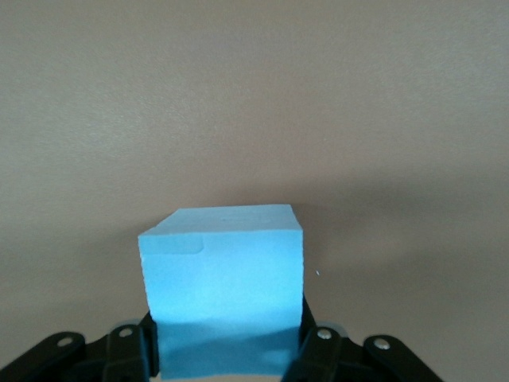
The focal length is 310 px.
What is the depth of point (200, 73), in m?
0.177
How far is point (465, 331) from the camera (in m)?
0.195
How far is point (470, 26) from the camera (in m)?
0.175
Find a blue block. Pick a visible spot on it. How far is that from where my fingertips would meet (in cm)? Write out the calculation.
Where the fingertips would meet: at (236, 304), depth: about 16.4 cm
Blue block: at (223, 267), depth: about 11.5 cm
Forward = object depth - fingertip depth = 11.5 - 16.4 = -4.9 cm
Right of the fingertips: about -0.1 cm
Down from the fingertips: about -3.2 cm
Distance = sqrt(forward^2 + right^2 + down^2) = sqrt((-4.9)^2 + (-0.1)^2 + (-3.2)^2) = 5.9 cm
